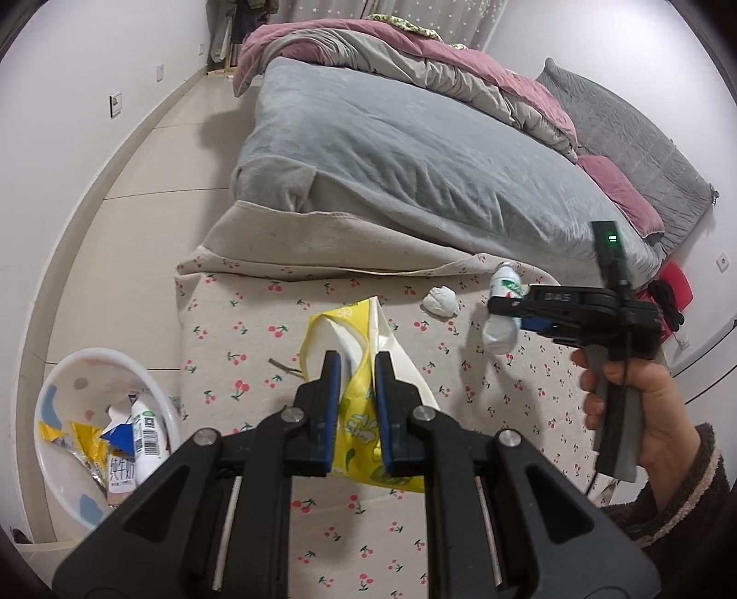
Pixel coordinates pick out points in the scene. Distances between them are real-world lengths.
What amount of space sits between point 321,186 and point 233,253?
101mm

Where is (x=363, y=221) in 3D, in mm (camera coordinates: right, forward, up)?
(7, 258, 63)

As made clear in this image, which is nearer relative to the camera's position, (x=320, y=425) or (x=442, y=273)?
(x=320, y=425)

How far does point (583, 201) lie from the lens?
595 mm

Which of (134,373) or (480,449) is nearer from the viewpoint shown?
(480,449)

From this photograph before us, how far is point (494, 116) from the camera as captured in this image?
885 millimetres

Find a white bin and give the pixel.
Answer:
(59, 488)

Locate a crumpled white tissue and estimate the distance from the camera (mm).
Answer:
(440, 302), 303 mm

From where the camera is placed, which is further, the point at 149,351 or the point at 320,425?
the point at 149,351

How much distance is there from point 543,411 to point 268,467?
1.156ft

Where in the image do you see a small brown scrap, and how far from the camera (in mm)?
[283,366], 233 mm

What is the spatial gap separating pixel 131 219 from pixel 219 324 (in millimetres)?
725

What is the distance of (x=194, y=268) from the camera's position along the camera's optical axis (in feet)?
0.851

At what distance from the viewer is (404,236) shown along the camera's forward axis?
28.0 cm

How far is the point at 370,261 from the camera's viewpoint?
27.6cm

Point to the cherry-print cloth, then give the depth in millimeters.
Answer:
(257, 350), 234 millimeters

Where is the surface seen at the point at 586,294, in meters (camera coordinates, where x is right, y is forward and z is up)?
(0.186, 0.172, -0.004)

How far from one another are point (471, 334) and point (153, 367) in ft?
1.896

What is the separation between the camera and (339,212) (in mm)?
246

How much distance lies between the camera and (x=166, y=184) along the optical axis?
75.2 centimetres

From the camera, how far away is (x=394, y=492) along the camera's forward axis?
0.628ft

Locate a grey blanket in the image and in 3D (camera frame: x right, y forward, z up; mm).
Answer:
[414,156], at (63, 278, 143)
